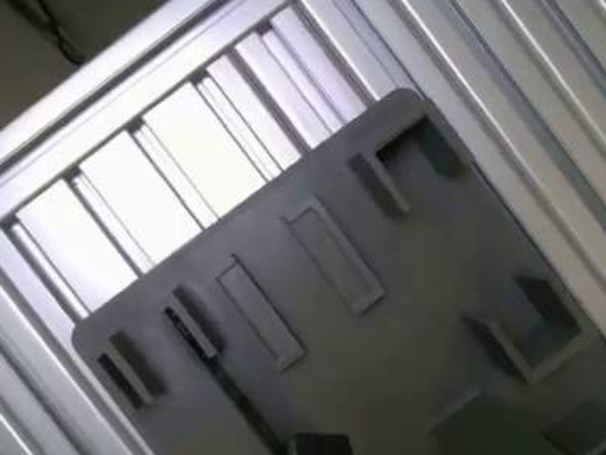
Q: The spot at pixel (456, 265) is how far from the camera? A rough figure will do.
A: Roughly 31 cm.
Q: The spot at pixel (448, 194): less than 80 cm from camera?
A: Yes.
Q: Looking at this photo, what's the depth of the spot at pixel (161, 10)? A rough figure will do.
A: Roughly 31 cm.
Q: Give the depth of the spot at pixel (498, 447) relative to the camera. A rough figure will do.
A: Roughly 24 cm.
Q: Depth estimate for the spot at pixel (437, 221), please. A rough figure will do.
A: Roughly 31 cm.
